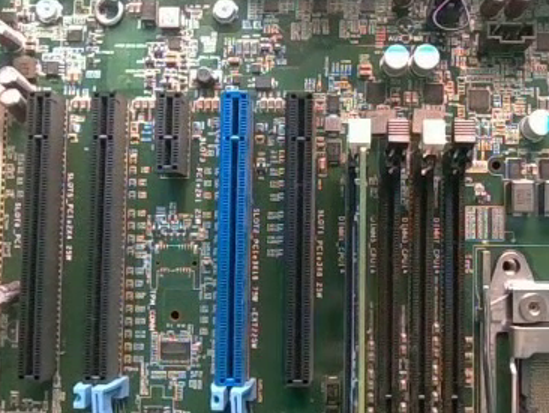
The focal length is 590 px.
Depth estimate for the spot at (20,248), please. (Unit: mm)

201mm

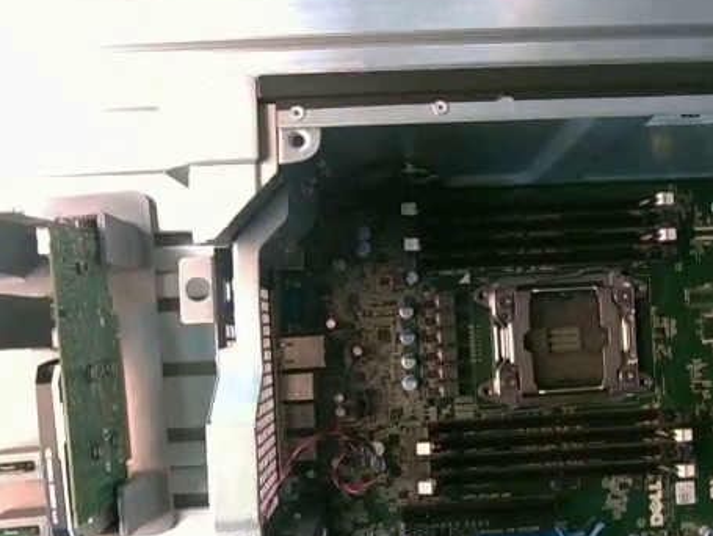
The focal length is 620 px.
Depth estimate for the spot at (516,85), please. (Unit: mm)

218mm

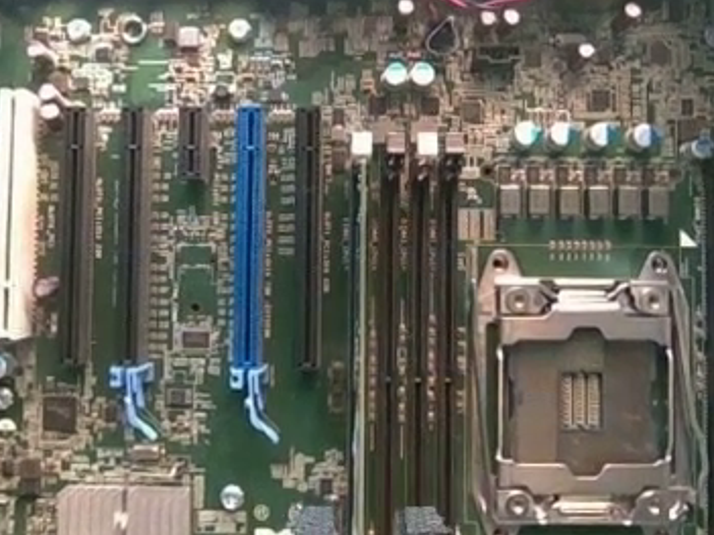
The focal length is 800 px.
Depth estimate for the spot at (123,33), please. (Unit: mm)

282mm

